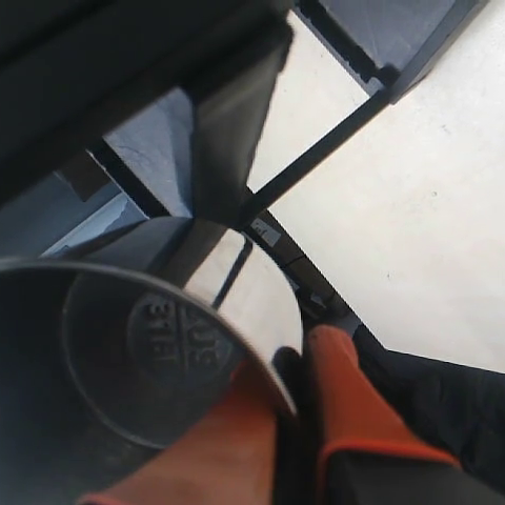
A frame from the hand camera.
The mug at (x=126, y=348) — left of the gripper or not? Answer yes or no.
Yes
